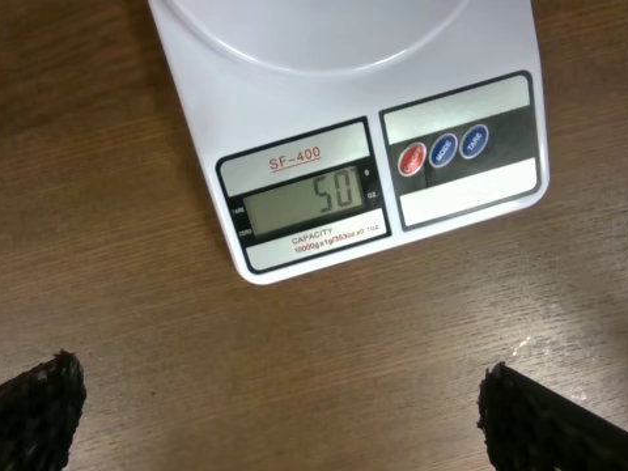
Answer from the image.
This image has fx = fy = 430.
Q: What's the depth to the grey LCD display @ (302, 198)? Measure in cm.
A: 19.0 cm
Q: The surface at (280, 412): less than 15 cm from camera? Answer yes or no.
A: no
Q: How far is the white rectangular plastic digital scale @ (461, 203) from me, looking through this camera? Measure in cm.
A: 20.1 cm
Q: In this picture, how far from the camera is the brown wood-grain table @ (26, 156)? Measure in cm.
A: 19.2 cm
